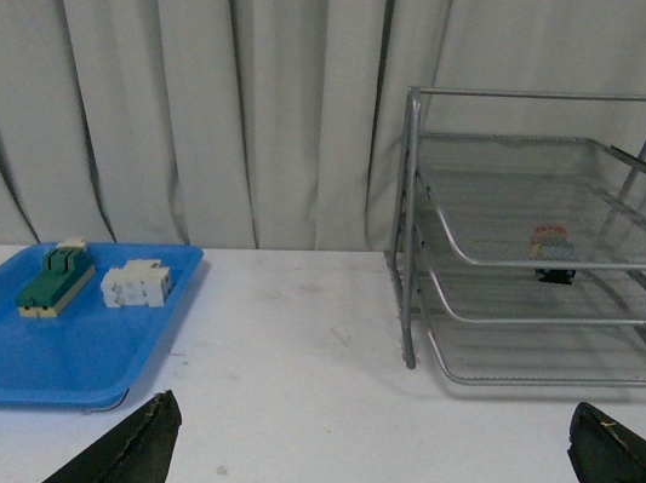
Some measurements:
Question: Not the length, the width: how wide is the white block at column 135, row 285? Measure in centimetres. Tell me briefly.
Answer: About 8.5 cm, judging by the image.

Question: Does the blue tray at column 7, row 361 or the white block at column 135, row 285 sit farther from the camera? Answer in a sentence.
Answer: The farther one is the white block.

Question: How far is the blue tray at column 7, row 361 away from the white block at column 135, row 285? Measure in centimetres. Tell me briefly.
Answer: 16.0 cm or so.

